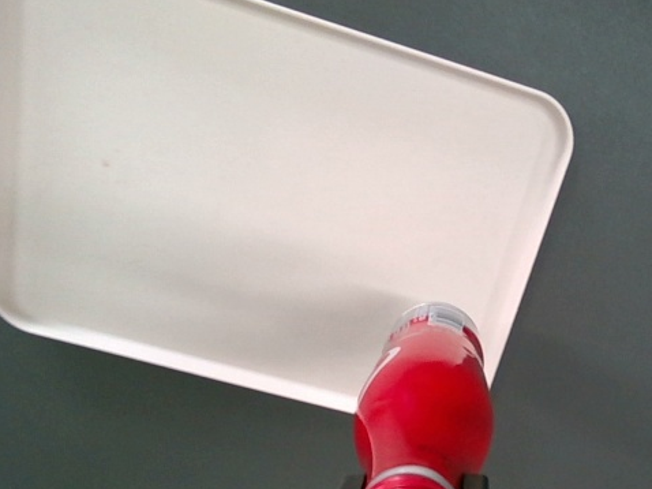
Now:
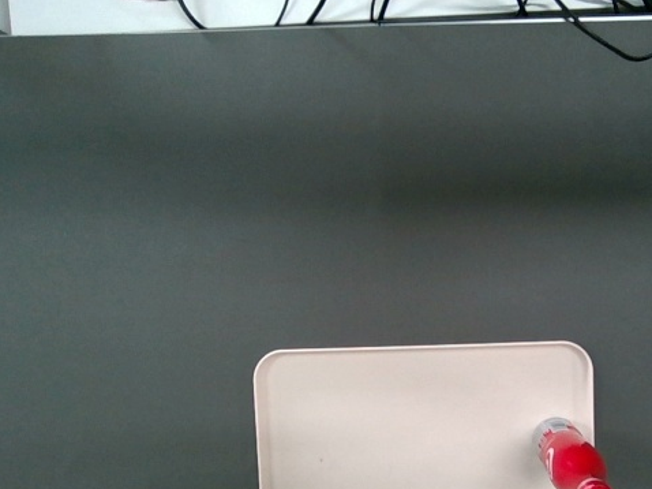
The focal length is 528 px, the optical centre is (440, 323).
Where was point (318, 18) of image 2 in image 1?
out of view
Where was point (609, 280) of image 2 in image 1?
[650, 20]
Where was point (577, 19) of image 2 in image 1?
out of view
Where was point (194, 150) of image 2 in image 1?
out of view
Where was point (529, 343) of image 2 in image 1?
[491, 81]
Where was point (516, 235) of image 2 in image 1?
out of view
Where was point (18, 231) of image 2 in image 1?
out of view
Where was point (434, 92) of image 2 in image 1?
out of view
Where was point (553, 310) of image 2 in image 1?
[546, 39]
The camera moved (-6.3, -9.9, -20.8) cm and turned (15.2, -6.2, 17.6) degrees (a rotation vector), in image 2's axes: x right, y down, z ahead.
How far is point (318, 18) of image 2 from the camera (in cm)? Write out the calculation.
Same point in image 1: out of view, so can't triangulate
Estimated depth ≈ 58.0 cm
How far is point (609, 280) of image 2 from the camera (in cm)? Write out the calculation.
Same point in image 1: (650, 20)
Lens distortion: small
Corrected for the turn = (650, 20) rotated by (-15.2, 6.2, -17.6) degrees = (614, 124)
Disparity in y = 124 - 280 = -156 px
Pixels from centre = 124 - 323 = -199 px
Depth = (focal length × move down - pixels from centre × move ahead) / disparity = (528 × (-9.9) - (-199) × (-20.8)) / (-156) = (-5227.2 - 4139.2) / (-156) = -9366.4 / (-156) = 60.0 cm
